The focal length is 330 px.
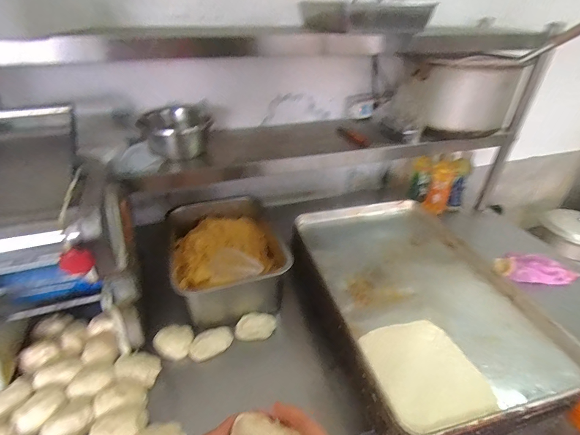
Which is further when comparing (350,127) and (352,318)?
(350,127)

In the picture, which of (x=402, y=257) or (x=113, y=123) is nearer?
(x=402, y=257)

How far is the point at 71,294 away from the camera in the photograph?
2.188 feet

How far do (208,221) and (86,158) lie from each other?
33.6 centimetres

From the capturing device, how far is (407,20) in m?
0.738

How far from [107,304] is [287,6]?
3.126ft

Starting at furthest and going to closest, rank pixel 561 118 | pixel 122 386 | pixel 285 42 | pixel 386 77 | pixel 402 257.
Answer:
pixel 561 118 > pixel 386 77 > pixel 285 42 > pixel 402 257 > pixel 122 386

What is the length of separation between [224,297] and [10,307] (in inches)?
15.62

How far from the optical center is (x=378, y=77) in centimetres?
108.9

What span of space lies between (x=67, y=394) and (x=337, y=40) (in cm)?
111.2

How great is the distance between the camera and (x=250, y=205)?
3.375 ft

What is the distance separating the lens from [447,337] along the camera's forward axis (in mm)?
643

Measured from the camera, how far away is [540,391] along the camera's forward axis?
1.836 ft

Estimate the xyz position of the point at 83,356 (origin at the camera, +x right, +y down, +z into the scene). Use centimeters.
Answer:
(-41.3, 27.7, 66.2)

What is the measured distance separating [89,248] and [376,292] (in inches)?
22.09

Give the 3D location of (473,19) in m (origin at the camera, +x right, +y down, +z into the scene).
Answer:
(0.611, -0.660, 1.105)

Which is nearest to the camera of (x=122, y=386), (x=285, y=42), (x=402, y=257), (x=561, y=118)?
(x=122, y=386)

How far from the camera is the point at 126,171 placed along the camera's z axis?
2.513 ft

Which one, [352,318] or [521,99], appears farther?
[521,99]

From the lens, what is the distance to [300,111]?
1107mm

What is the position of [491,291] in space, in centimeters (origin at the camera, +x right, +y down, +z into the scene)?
(45.3, 16.6, 74.6)

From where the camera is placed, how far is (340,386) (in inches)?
26.21

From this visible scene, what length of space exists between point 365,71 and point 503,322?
839mm
